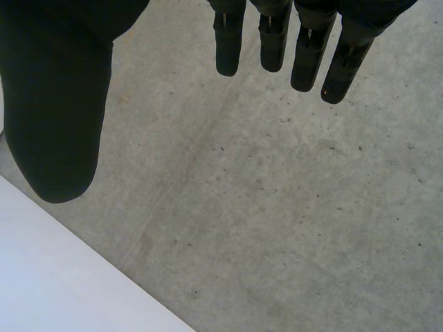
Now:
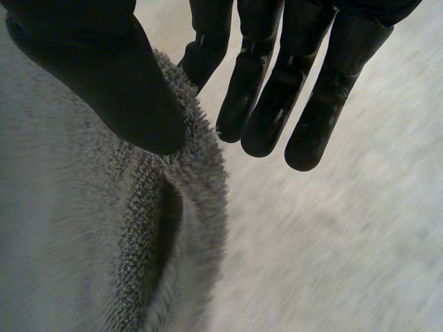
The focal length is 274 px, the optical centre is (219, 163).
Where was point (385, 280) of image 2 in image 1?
[374, 187]
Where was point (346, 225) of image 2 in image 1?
[344, 148]
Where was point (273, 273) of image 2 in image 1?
[287, 191]
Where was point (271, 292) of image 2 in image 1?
[286, 205]
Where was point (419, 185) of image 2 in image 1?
[411, 105]
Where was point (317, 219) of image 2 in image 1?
[320, 146]
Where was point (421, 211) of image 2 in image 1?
[410, 129]
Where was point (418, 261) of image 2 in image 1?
[402, 170]
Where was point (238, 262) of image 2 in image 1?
[259, 186]
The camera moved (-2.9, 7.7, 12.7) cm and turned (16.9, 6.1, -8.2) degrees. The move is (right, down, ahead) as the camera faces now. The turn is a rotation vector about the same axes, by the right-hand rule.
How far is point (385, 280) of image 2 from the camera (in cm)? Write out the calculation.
In image 1: (374, 187)
Lens distortion: small
Without the rotation = (374, 187) rotated by (-16.9, -6.1, 8.2) degrees = (337, 291)
Parallax in x = 337 − 385 = -48 px
Pixels from centre = 337 − 219 = 118 px
Depth = (focal length × move right − pixels from centre × move ahead) / parallax = (274 × (-2.9) − 118 × 12.7) / (-48) = (-794.6 − 1498.6) / (-48) = -2293.2 / (-48) = 47.8 cm
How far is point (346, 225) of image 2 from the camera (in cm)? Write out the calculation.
In image 1: (344, 148)
Lens distortion: small
Without the rotation = (344, 148) rotated by (-16.9, -6.1, 8.2) degrees = (309, 245)
Parallax in x = 309 − 346 = -37 px
Pixels from centre = 309 − 219 = 90 px
Depth = (focal length × move right − pixels from centre × move ahead) / parallax = (274 × (-2.9) − 90 × 12.7) / (-37) = (-794.6 − 1143) / (-37) = -1937.6 / (-37) = 52.4 cm
